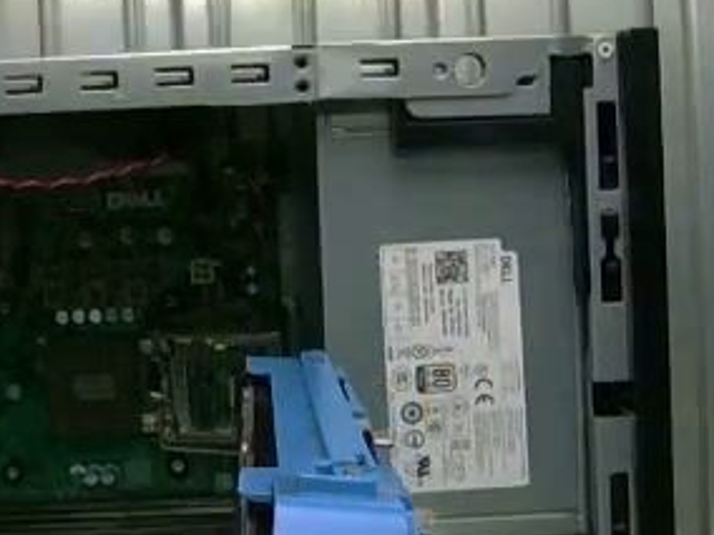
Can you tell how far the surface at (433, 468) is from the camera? 32 cm.
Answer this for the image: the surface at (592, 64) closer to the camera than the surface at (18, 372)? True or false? True.
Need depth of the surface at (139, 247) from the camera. 44 cm.
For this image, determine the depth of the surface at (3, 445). 44 cm.
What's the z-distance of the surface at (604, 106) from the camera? 30 cm.
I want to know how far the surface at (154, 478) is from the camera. 45 cm.
